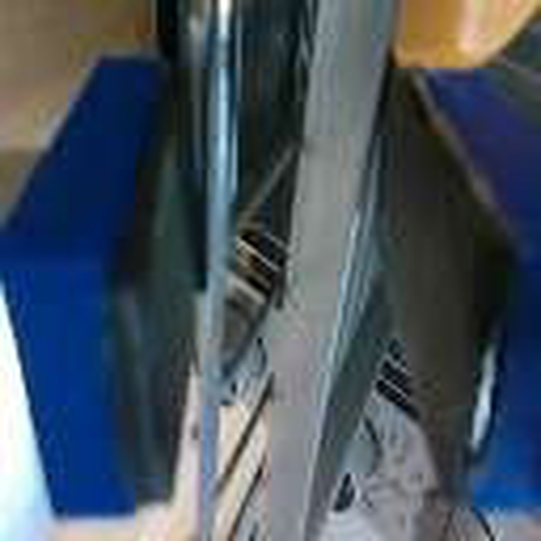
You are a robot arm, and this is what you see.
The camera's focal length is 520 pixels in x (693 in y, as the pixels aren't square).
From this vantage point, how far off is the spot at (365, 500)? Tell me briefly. Its depth is about 27.4cm.
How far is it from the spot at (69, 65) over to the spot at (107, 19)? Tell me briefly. Approximately 2.2cm.
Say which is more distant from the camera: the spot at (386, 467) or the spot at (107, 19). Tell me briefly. The spot at (386, 467) is further.
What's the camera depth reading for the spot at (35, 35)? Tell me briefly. 18.6cm or so.
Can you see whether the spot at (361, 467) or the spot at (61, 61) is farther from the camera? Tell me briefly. The farther one is the spot at (361, 467).
